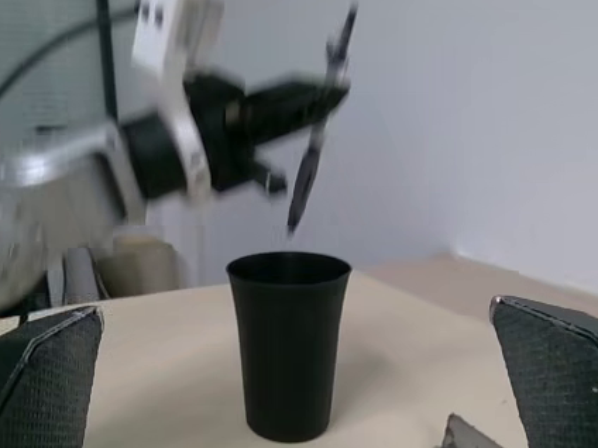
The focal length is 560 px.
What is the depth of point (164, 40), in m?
0.259
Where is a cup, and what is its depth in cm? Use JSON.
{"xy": [294, 359], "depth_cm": 34.8}
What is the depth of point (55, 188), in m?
0.252
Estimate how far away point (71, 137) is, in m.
0.268
